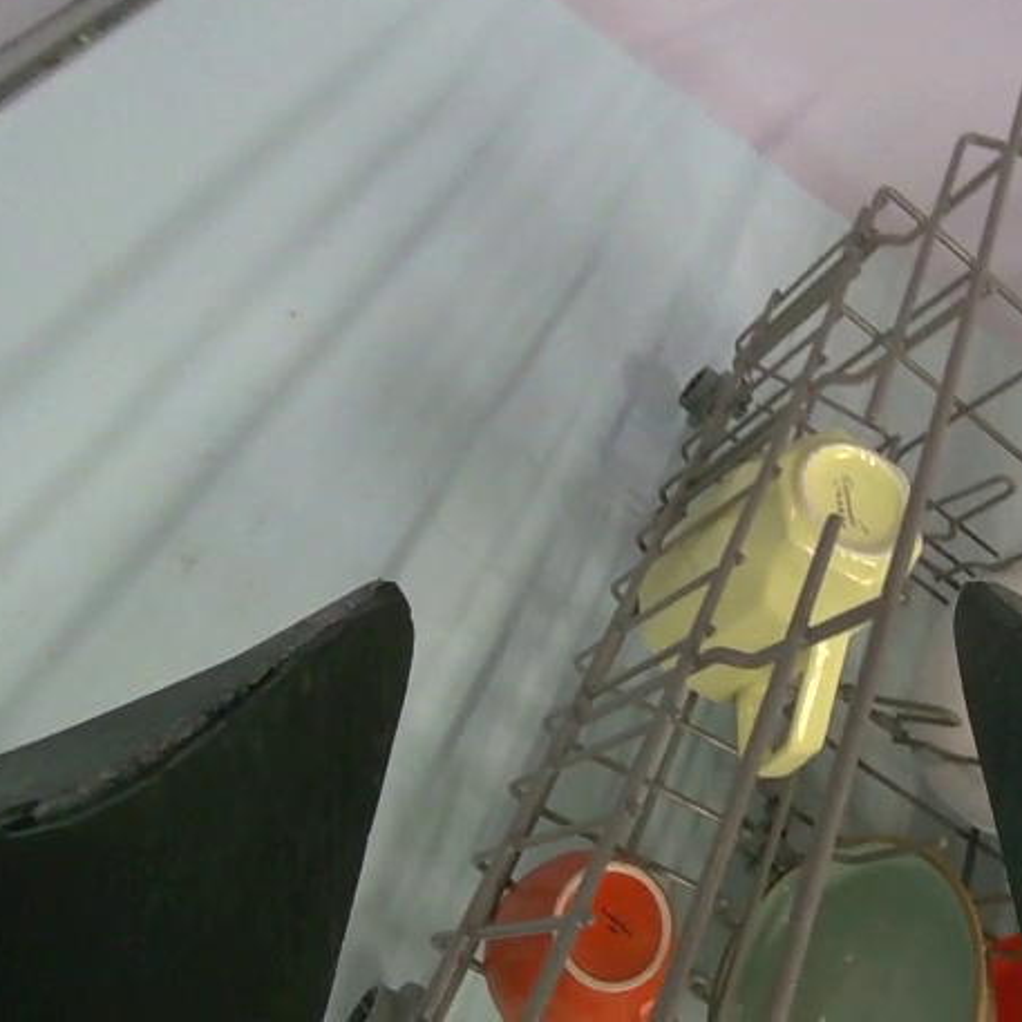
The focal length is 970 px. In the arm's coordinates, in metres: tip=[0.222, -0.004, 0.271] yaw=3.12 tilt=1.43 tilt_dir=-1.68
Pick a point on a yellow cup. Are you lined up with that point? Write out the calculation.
Yellow cup: pixel (774, 575)
Spot straight below the gripper: (292, 834)
Error right in the picture ≈ 0.118 m
Error up in the picture ≈ 0.075 m
Picture right, in the arm's axes = (cos(yaw), sin(yaw)) = (cos(3.12), sin(3.12)) = (-1.000, 0.022)
Picture up, in the arm's axes = (-sin(yaw), cos(yaw)) = (-0.022, -1.000)
Move = error right * picture right + error up * picture up = 0.118 * (-1.000, 0.022) + 0.075 * (-0.022, -1.000) = (-0.120, -0.072) m
Target = tip + move = (0.222, -0.004) + (-0.120, -0.072) = (0.102, -0.076) m
Distance to move = sqrt((-0.120)^2 + (-0.072)^2) = 0.140 m
Lined up (within 0.02 m)? 0.140 >= 0.02, so no
